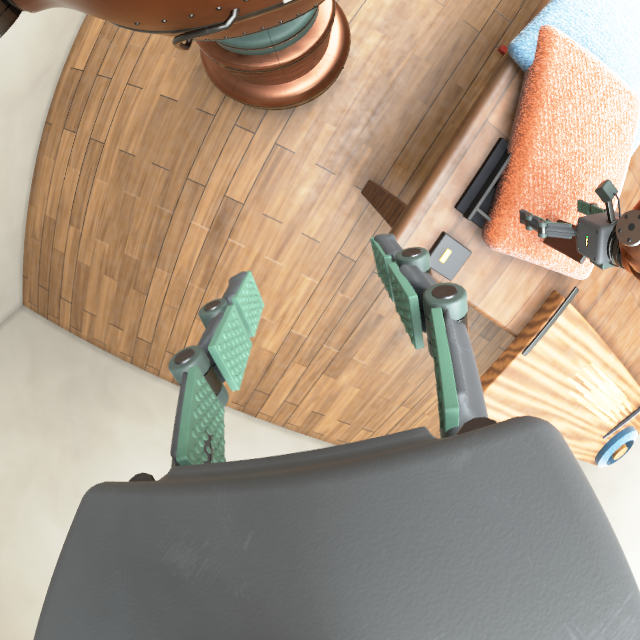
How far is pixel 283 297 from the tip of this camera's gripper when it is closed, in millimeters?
1348

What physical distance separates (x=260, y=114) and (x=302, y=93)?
0.838 ft

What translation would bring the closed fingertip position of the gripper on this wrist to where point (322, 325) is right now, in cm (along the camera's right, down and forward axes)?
(1.4, 4.3, 141.7)

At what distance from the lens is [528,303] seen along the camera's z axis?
2.326ft

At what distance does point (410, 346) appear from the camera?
5.464 feet

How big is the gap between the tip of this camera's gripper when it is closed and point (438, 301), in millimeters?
78

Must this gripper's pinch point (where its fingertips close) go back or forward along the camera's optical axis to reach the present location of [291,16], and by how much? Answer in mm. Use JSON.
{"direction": "forward", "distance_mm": 181}

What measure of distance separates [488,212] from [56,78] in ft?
5.852

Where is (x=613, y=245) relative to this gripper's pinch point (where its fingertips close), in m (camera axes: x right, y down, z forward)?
(0.411, -0.087, 0.155)

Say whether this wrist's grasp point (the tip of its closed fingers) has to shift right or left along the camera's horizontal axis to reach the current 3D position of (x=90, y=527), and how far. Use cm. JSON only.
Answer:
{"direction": "left", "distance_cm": 4.0}

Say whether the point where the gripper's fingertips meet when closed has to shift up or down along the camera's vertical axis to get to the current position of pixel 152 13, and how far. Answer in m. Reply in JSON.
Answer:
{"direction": "up", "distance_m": 0.279}

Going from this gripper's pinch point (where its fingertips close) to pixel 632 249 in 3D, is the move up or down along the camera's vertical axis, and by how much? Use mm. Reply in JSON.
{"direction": "up", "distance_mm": 62}

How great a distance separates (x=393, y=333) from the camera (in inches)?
63.81

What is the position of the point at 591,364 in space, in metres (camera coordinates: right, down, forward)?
(0.822, 0.135, 0.759)

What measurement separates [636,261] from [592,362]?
0.712m

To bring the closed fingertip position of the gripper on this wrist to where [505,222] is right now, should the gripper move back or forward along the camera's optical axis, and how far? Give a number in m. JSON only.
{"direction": "forward", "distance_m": 0.371}

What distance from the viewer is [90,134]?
105.2 cm

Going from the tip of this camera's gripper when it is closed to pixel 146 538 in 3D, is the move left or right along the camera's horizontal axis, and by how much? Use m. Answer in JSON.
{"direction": "left", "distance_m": 0.025}

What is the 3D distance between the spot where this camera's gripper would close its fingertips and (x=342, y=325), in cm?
142.5

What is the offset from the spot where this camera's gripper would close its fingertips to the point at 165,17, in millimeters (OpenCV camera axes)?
(-155, -291, 40)
